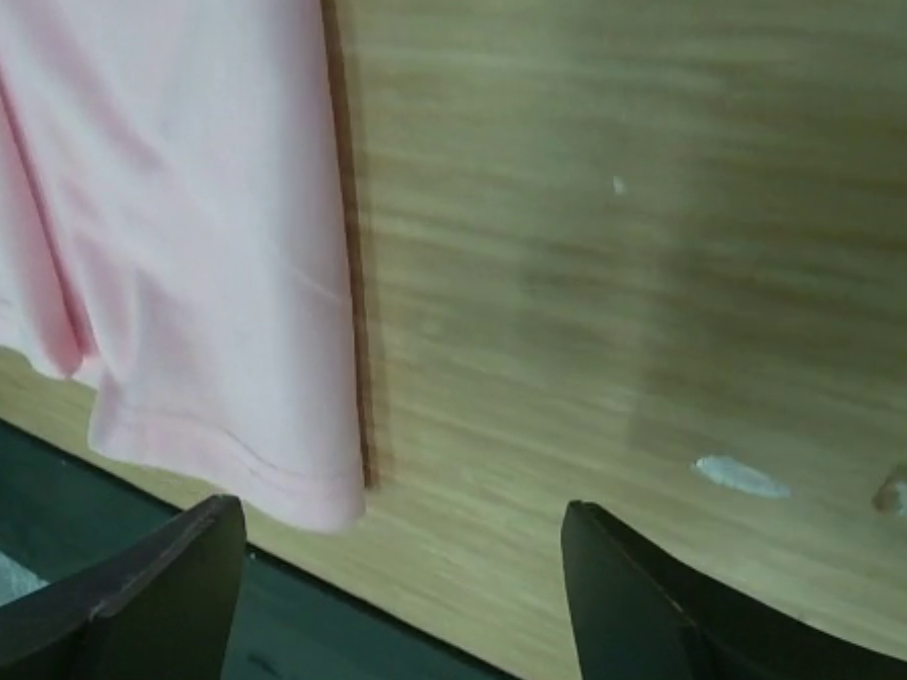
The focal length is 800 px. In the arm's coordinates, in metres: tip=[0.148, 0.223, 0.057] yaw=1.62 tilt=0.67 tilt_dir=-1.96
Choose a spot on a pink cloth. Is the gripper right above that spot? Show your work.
Pink cloth: at (69, 126)
Where the gripper would land: (516, 405)
Gap right in the picture ≈ -0.137 m
Gap up in the picture ≈ 0.043 m
Picture right, in the arm's axes = (cos(yaw), sin(yaw)) = (cos(1.62), sin(1.62)) = (-0.049, 0.999)
Picture up, in the arm's axes = (-sin(yaw), cos(yaw)) = (-0.999, -0.049)
Move = gap right · picture right + gap up · picture up = -0.137 · (-0.049, 0.999) + 0.043 · (-0.999, -0.049) = (-0.036, -0.139) m
Goal = tip + move = (0.148, 0.223) + (-0.036, -0.139) = (0.112, 0.084) m
Length of the move = √((-0.036)² + (-0.139)²) = 0.144 m
Lined up (within 0.02 m)? 0.144 ≥ 0.02, so no
